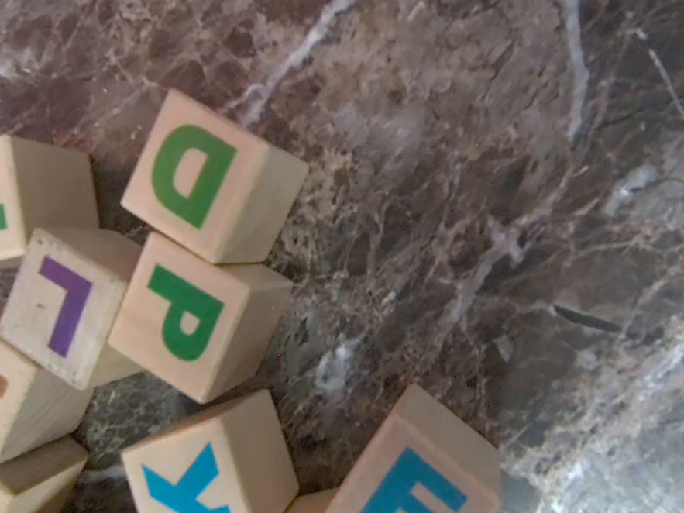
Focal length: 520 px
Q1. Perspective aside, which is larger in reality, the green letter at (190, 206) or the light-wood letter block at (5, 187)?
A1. The light-wood letter block

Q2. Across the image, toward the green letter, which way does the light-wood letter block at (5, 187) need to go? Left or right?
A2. Right

